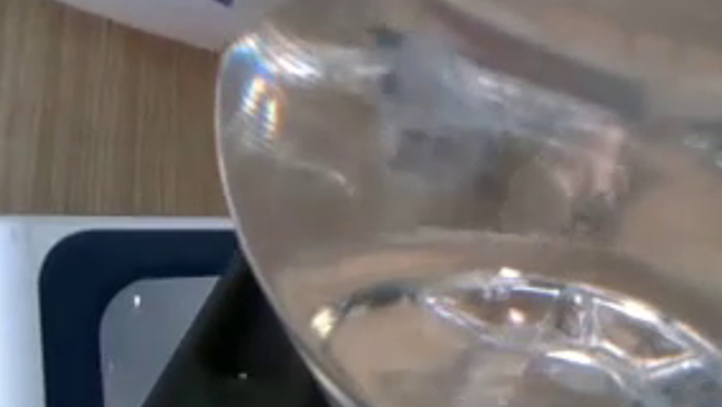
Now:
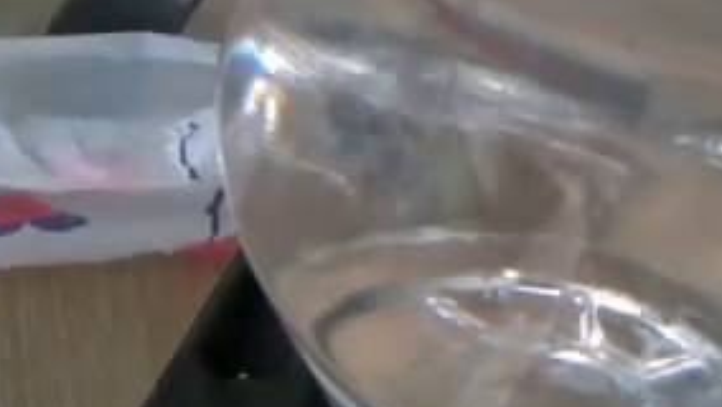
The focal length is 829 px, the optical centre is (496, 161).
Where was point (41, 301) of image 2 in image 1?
[162, 81]
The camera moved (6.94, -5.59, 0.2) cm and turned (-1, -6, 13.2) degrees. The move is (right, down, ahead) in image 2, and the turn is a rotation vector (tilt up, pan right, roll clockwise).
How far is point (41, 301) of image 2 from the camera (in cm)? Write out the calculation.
Match in image 1: (162, 81)
Lens distortion: small
Corrected for the turn = (162, 81) rotated by (1, 6, -13.2) degrees = (248, 136)
Parallax in x = 248 - 41 = 207 px
Pixels from centre = 248 - 496 = -248 px
Depth = (focal length * move right - pixels from centre * move ahead) / parallax = (829 * 6.94 - (-248) * 0.2) / 207 = (5753.26 - (-49.6)) / 207 = 5802.86 / 207 = 28.0 cm
